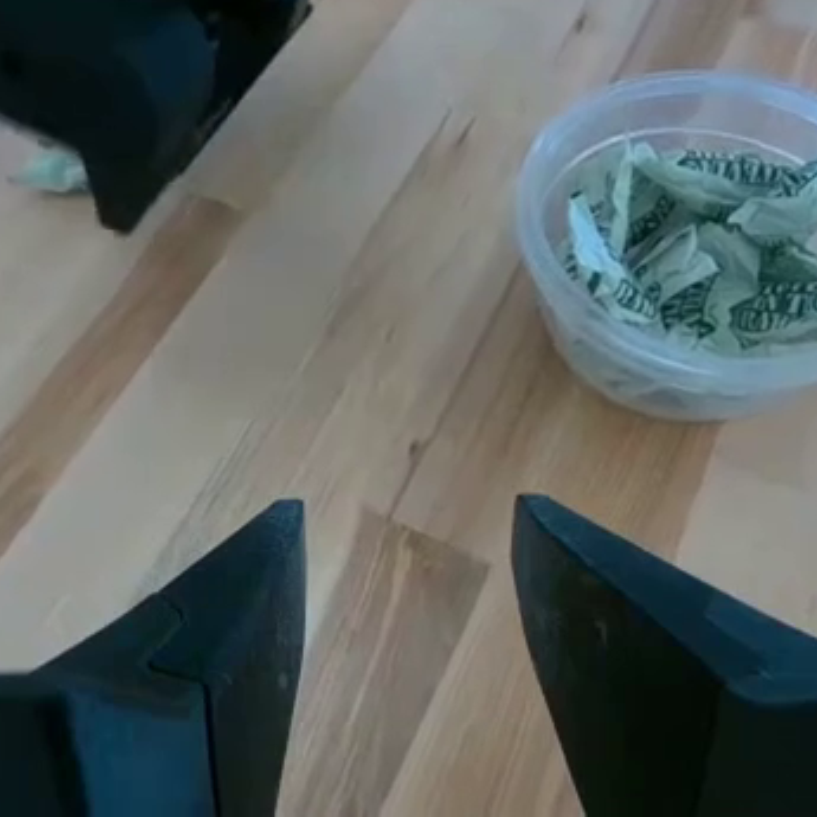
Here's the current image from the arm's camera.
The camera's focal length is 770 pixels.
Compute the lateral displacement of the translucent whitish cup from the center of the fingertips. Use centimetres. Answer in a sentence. To line the gripper up with the translucent whitish cup, it needs to move 9.7 cm to the right.
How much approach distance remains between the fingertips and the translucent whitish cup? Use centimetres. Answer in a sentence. The fingertips would draw even with the translucent whitish cup after a forward move of 14.8 cm.
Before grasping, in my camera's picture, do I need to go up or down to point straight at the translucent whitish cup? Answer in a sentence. In the gripper's camera frame, the direction toward the translucent whitish cup is up.
